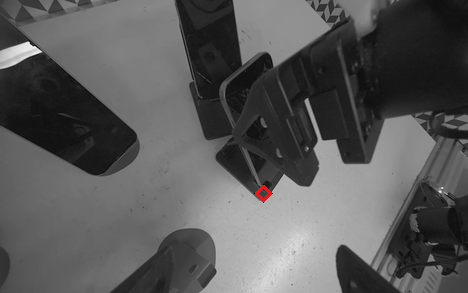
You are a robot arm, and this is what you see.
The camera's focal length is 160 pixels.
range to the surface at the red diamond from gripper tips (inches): 7.7
